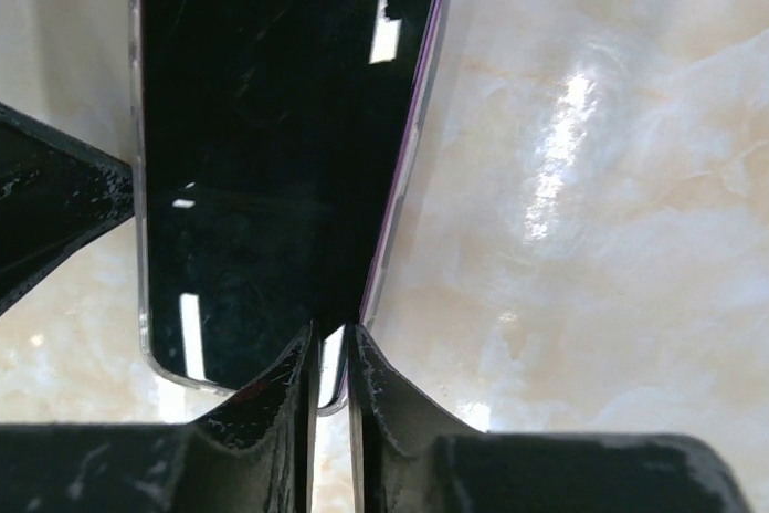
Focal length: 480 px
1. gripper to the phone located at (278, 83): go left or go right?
left
